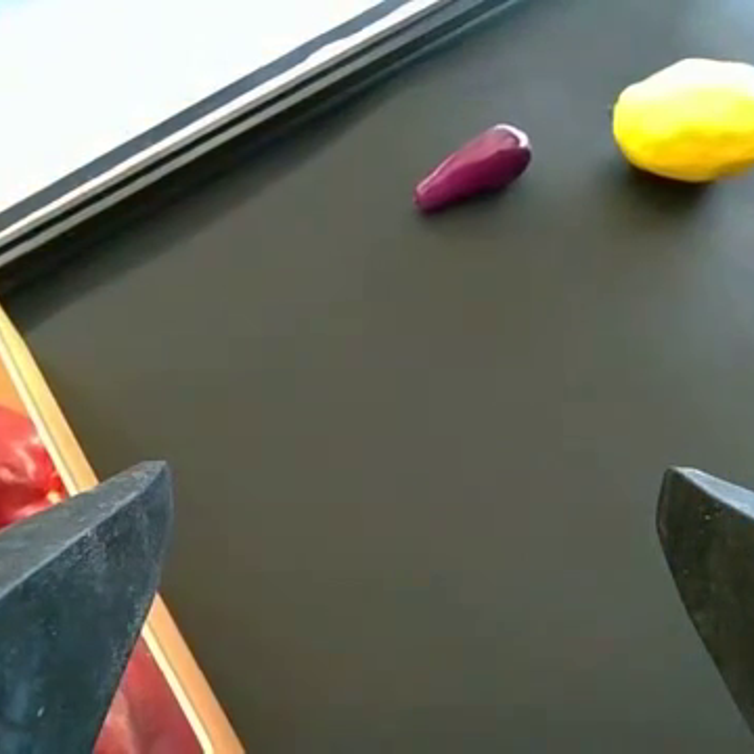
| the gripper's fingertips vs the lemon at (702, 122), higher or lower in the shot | lower |
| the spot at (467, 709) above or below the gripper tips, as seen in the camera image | below |
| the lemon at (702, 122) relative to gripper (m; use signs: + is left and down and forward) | [-0.14, -0.06, +0.21] |
